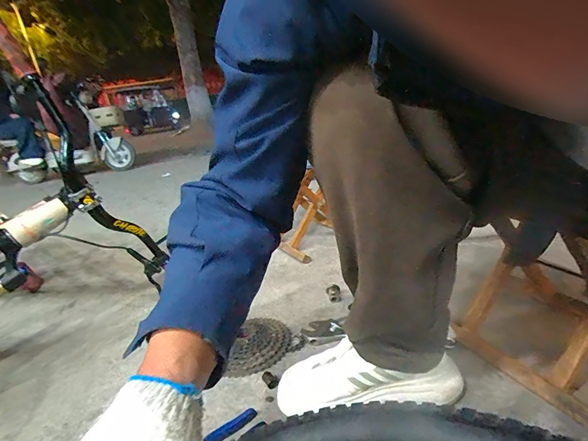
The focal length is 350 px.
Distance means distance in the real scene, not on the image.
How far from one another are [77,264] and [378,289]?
1.260m

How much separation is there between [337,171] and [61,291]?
43.13 inches

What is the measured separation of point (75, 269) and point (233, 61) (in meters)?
1.233

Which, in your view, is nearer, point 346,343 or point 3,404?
point 346,343

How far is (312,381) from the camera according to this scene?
1.724ft

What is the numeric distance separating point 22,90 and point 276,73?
0.647 metres

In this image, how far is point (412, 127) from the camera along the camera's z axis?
25.1 centimetres

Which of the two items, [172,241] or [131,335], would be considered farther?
[131,335]

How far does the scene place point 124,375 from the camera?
696 mm

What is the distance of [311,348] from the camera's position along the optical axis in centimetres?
68.1

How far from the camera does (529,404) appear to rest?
20.07 inches

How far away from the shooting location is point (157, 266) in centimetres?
84.7

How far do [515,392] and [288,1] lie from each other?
607mm

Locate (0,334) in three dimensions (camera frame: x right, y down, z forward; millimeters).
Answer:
(-732, 284, 877)

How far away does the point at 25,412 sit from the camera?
2.028 ft

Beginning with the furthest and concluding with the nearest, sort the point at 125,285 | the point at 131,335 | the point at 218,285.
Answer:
the point at 125,285 → the point at 131,335 → the point at 218,285

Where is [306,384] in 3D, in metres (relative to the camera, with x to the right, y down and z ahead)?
(0.019, 0.246, 0.527)

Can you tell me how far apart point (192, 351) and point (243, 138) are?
174mm

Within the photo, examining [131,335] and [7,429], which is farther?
[131,335]

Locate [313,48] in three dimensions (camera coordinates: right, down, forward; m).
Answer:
(0.013, -0.116, 0.237)

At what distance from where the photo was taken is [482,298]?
624 mm

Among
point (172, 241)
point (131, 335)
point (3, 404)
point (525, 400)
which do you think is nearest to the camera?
point (172, 241)

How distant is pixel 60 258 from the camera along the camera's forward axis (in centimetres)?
136.1
